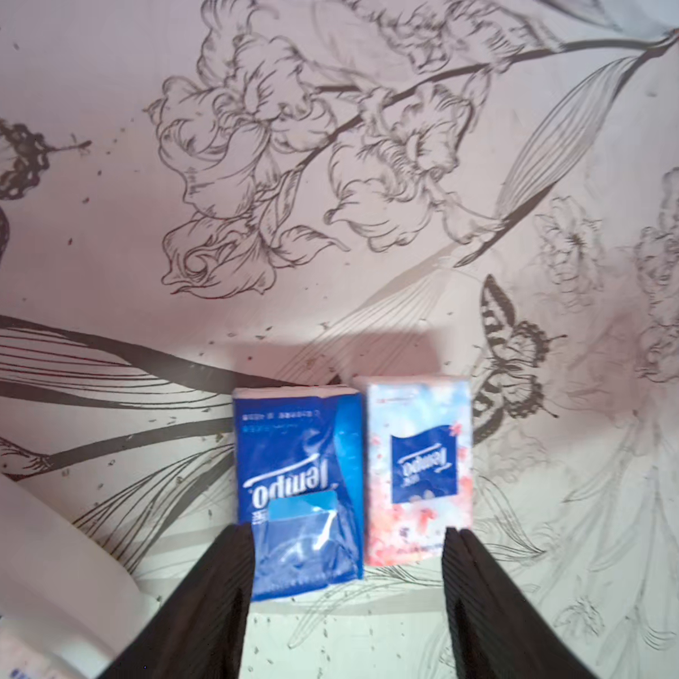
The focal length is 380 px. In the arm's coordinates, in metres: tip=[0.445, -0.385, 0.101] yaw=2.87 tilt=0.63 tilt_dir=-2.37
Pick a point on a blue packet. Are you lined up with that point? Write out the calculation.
Blue packet: pixel (299, 425)
Where the gripper would land if it went straight down: (305, 487)
Gap right in the picture ≈ -0.003 m
Gap up in the picture ≈ 0.022 m
Picture right, in the arm's axes = (cos(yaw), sin(yaw)) = (cos(2.87), sin(2.87)) = (-0.963, 0.268)
Picture up, in the arm's axes = (-sin(yaw), cos(yaw)) = (-0.268, -0.963)
Move = gap right × picture right + gap up × picture up = -0.003 × (-0.963, 0.268) + 0.022 × (-0.268, -0.963) = (-0.003, -0.022) m
Target = tip + move = (0.445, -0.385) + (-0.003, -0.022) = (0.442, -0.407) m
Distance to move = √((-0.003)² + (-0.022)²) = 0.022 m
Lined up (within 0.02 m)? 0.022 ≥ 0.02, so no
